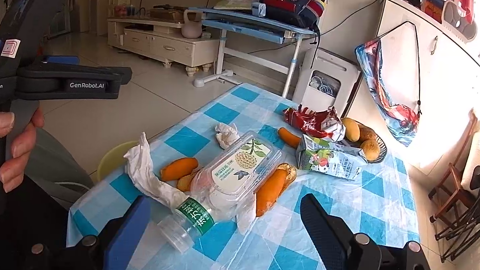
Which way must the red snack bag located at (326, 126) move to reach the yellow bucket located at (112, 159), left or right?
left

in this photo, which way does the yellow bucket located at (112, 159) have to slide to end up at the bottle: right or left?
right

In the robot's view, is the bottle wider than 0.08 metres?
No

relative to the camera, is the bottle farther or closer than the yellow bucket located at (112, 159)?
closer

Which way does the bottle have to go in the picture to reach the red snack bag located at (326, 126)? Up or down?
up

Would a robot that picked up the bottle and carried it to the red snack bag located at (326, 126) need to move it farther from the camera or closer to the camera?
farther

